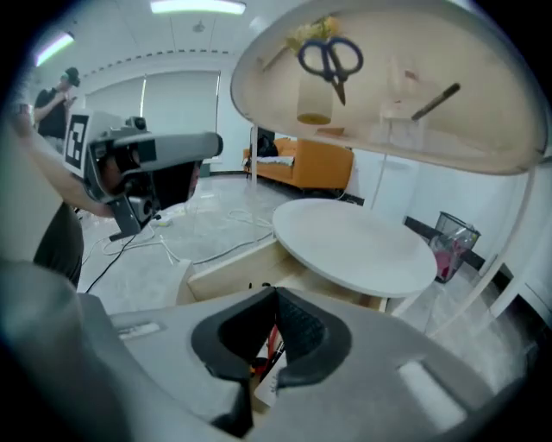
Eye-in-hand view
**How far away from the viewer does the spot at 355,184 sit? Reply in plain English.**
The distance between the lens and the spot at 355,184 is 120.1 centimeters.

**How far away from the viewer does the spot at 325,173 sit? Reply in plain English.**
The distance between the lens and the spot at 325,173 is 107.0 centimeters.

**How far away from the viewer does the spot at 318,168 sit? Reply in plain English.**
The distance between the lens and the spot at 318,168 is 101.6 centimeters.

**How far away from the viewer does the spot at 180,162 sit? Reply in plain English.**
The distance between the lens and the spot at 180,162 is 9.5 centimeters.

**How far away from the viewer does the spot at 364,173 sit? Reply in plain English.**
The distance between the lens and the spot at 364,173 is 109.1 centimeters.

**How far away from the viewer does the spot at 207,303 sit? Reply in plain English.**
The distance between the lens and the spot at 207,303 is 6.6 centimeters.

